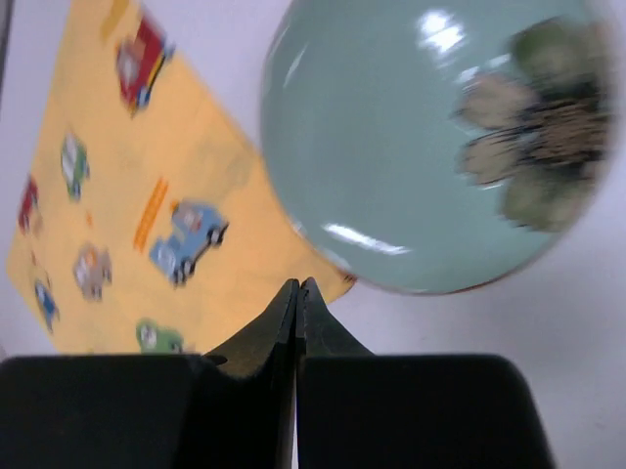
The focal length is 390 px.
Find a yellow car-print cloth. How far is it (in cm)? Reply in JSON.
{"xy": [155, 243], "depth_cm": 39.1}
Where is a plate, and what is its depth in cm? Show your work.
Position in the image: (433, 132)
Edges: (263, 146), (605, 146)
Apparent span = 605 − 263 = 342 px
Physical span ≈ 20.7 cm
Depth = focal length × physical span ÷ apparent span = 390 × 20.7 ÷ 342 = 23.6 cm
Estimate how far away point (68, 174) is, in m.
0.44
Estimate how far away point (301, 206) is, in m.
0.29
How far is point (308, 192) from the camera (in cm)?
28.0
